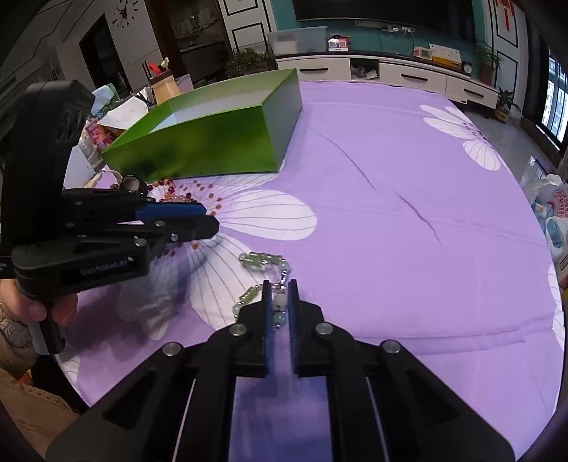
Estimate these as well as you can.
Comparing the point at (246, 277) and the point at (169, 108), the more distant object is the point at (169, 108).
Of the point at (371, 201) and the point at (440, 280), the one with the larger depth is the point at (371, 201).
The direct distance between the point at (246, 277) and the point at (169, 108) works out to 42 cm.
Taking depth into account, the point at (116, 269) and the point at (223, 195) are 14 cm apart.
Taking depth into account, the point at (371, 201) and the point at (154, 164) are 26 cm apart.
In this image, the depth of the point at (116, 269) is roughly 8 cm.
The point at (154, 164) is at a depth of 24 cm.
